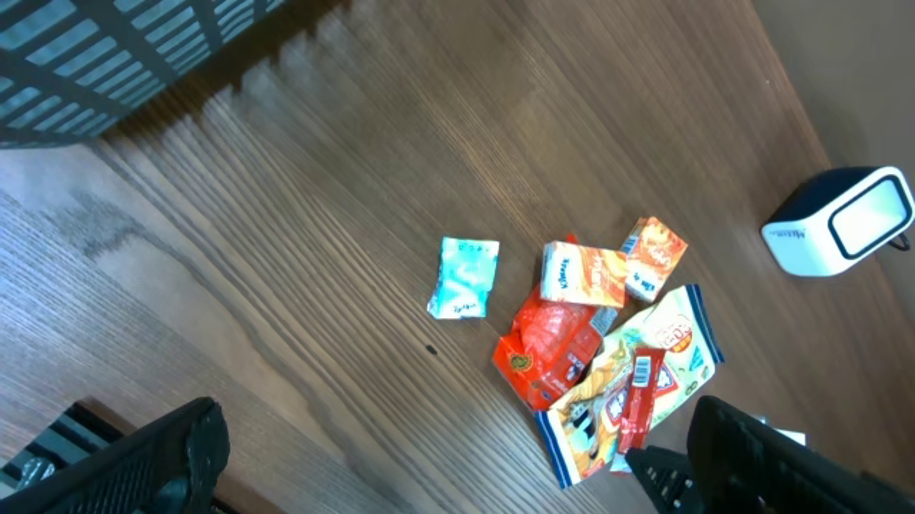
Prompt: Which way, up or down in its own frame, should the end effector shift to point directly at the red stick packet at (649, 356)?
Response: down

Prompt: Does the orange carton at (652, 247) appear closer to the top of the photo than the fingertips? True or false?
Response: true

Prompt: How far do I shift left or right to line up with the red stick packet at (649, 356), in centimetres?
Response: 19.5 cm right

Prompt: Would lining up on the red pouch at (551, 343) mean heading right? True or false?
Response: true

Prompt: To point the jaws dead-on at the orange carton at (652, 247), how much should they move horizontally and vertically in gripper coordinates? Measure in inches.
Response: 7.7 in right, then 4.9 in down

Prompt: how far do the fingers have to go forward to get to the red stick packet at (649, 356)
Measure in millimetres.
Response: 310 mm

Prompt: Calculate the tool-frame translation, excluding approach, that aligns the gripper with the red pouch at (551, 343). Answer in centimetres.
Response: 8.6 cm right, then 18.8 cm down

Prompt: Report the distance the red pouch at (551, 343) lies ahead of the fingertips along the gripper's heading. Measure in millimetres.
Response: 282 mm

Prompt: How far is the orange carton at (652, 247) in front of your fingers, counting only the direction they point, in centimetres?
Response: 35.5 cm

